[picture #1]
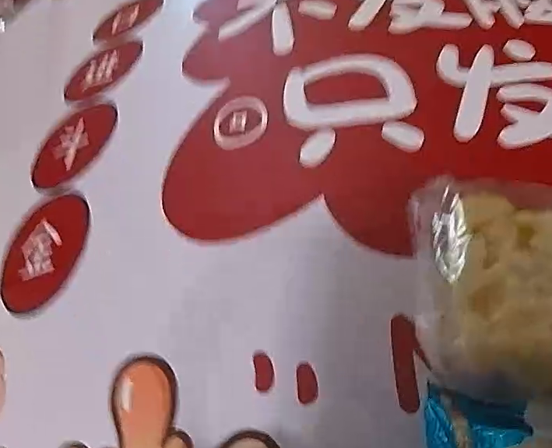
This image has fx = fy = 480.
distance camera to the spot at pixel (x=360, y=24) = 10 in
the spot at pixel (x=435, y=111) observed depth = 8 in
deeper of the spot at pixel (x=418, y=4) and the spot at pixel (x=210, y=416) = the spot at pixel (x=418, y=4)
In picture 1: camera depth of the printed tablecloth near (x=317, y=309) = 6 in
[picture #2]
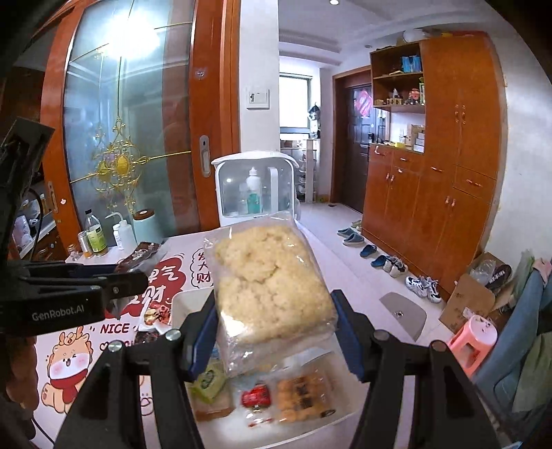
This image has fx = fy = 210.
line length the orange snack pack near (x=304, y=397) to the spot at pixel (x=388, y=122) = 101 in
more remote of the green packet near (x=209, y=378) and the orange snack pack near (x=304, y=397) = the green packet
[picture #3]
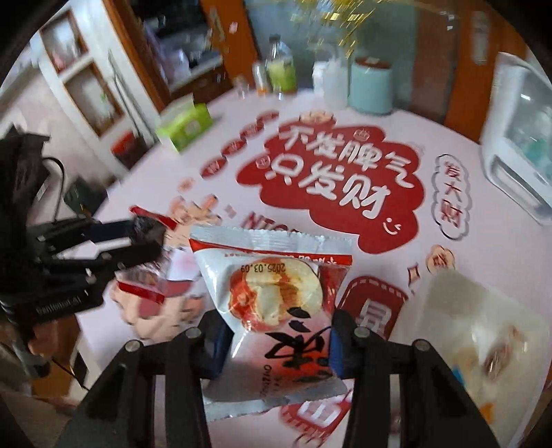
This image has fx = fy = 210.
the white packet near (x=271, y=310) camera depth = 3 in
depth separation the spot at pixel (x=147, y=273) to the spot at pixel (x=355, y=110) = 11 in
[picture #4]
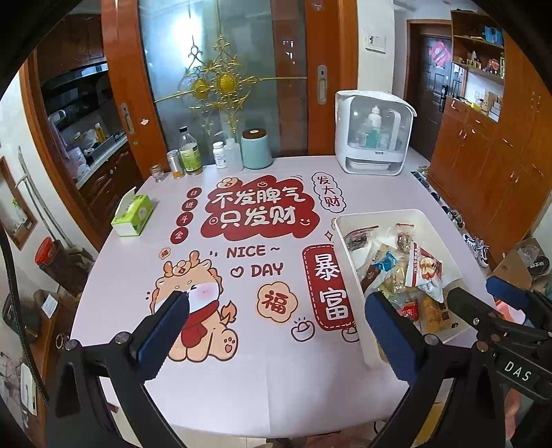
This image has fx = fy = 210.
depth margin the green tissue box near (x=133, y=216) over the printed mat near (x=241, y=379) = 9 in
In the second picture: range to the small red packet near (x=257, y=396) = 10 in
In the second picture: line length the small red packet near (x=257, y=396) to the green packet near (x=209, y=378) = 3 in
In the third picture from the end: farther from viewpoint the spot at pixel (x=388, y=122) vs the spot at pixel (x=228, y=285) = the spot at pixel (x=388, y=122)
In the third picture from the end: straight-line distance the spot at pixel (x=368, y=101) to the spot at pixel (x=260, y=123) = 95 in
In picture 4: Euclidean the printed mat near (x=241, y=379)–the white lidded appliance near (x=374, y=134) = 30 in
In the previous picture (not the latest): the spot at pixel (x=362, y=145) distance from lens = 14 in
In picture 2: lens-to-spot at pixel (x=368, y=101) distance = 87 in
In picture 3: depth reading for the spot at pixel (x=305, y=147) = 15 in
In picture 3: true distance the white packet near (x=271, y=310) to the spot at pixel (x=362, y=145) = 15 in
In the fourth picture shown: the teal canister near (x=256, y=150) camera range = 27 in
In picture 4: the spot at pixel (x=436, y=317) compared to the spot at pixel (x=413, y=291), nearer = the spot at pixel (x=436, y=317)
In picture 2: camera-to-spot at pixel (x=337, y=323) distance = 4 in
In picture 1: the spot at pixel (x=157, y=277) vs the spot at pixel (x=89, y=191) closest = the spot at pixel (x=157, y=277)
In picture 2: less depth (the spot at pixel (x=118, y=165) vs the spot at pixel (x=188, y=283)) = the spot at pixel (x=188, y=283)
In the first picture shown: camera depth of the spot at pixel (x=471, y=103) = 8 in
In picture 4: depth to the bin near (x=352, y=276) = 13 in
